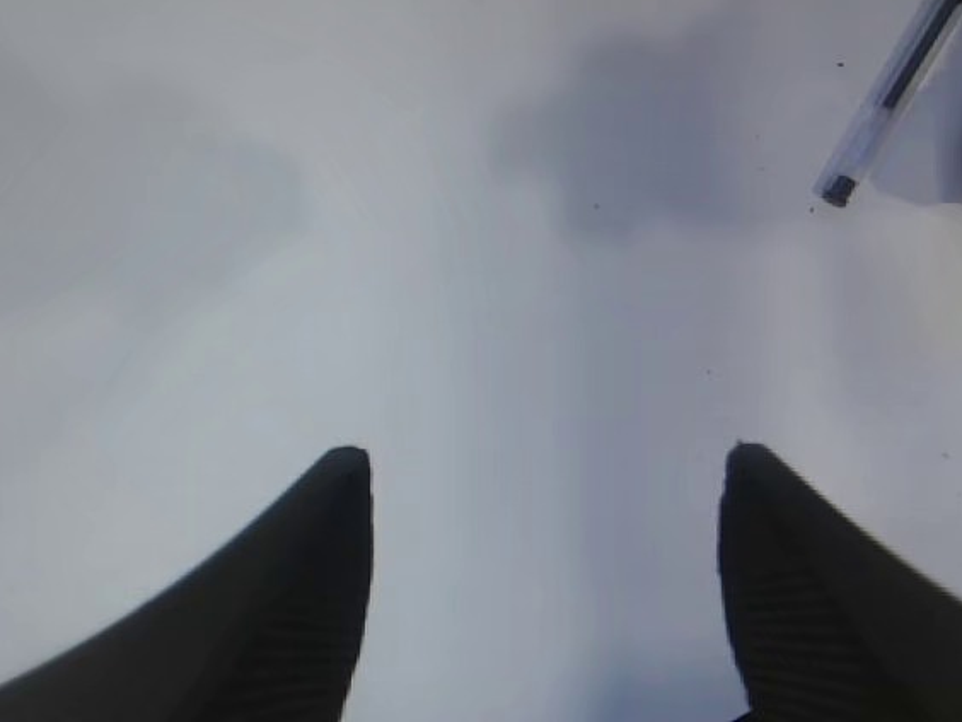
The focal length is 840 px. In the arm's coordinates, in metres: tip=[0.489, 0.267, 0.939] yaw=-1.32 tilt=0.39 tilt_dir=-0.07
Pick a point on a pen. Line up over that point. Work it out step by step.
Pen: at (857, 159)
Going straight down, the gripper lands at: (479, 378)
Offset right in the image ≈ 0.131 m
Offset up in the image ≈ 0.076 m
Image right, in the arm's axes = (cos(yaw), sin(yaw)) = (cos(-1.32), sin(-1.32)) = (0.248, -0.969)
Image up, in the arm's axes = (-sin(yaw), cos(yaw)) = (0.969, 0.248)
Move = offset right × image right + offset up × image up = 0.131 × (0.248, -0.969) + 0.076 × (0.969, 0.248) = (0.106, -0.108) m
Goal = tip + move = (0.489, 0.267) + (0.106, -0.108) = (0.595, 0.159) m
Distance to move = √(0.106² + (-0.108)²) = 0.151 m
Lined up already (within 0.02 m)? 0.151 ≥ 0.02, so no
